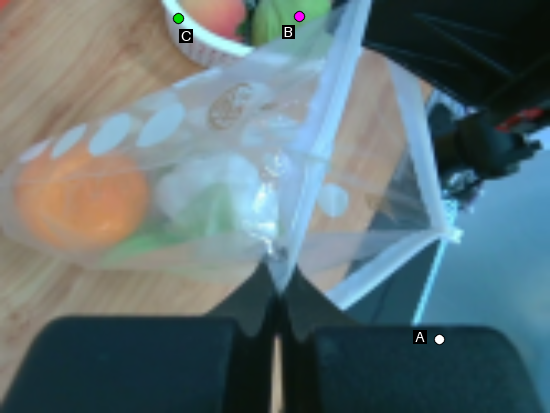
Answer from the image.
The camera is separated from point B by 345 mm.
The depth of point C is 296 mm.
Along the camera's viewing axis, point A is 32 mm out.
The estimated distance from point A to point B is 378 mm.
